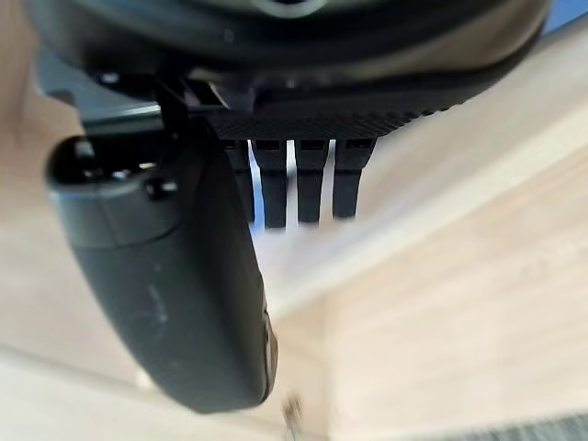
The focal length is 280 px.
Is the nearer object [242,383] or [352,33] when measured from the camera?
[352,33]

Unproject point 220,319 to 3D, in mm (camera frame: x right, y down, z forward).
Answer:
(-17, 21, 61)

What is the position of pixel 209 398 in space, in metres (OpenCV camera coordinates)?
(-0.023, 0.046, 0.073)

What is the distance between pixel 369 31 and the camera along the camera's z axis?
4.2 centimetres

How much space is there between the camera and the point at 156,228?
4.6 cm

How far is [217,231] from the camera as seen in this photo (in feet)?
0.183

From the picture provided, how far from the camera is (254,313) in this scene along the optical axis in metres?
0.075

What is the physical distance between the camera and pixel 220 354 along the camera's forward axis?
0.066 metres

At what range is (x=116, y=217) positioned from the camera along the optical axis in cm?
4.3

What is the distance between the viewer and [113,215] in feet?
0.141

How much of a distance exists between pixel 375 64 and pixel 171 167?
0.038 m

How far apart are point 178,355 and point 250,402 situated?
3.2cm

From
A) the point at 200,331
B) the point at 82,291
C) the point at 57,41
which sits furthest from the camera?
the point at 82,291

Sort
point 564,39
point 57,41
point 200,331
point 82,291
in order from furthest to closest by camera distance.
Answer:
point 82,291
point 564,39
point 200,331
point 57,41

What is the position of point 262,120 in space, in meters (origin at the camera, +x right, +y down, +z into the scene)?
(-0.009, -0.025, 0.067)

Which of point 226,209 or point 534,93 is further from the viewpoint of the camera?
point 534,93

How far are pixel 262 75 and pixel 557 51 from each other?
166 mm

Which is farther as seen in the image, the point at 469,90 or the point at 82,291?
the point at 82,291

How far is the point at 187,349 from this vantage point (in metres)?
0.062

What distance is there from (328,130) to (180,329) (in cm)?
6.0

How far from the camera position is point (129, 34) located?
4.0 centimetres
